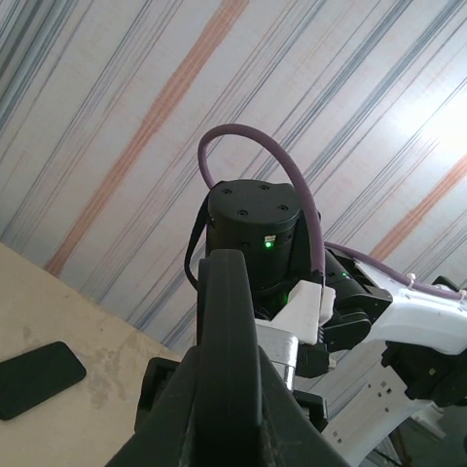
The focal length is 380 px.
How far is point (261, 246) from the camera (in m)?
0.227
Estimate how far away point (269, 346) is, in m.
0.151
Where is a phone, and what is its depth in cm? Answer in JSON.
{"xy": [15, 384], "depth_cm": 49.2}
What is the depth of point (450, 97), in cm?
69.4
